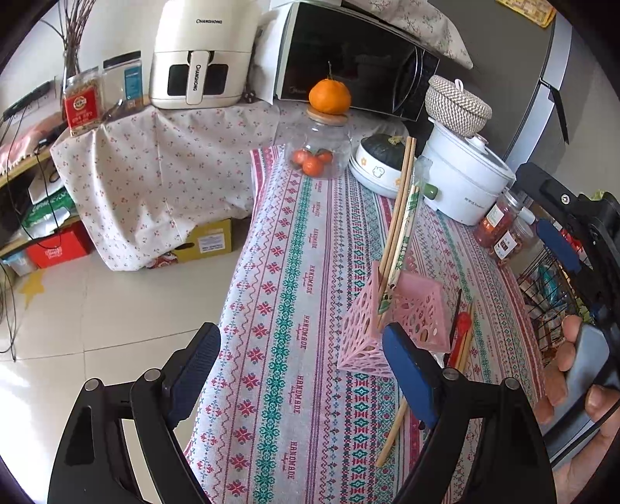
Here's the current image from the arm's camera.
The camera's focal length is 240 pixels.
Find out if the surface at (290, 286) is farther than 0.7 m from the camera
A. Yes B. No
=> B. No
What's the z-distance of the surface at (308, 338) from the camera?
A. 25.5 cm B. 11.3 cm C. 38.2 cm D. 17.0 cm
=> A. 25.5 cm
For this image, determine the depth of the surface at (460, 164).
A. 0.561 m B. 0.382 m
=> B. 0.382 m
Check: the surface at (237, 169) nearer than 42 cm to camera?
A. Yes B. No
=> B. No
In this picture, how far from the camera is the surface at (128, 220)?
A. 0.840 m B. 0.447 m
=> B. 0.447 m
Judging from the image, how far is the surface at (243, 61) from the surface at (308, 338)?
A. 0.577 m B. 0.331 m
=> A. 0.577 m
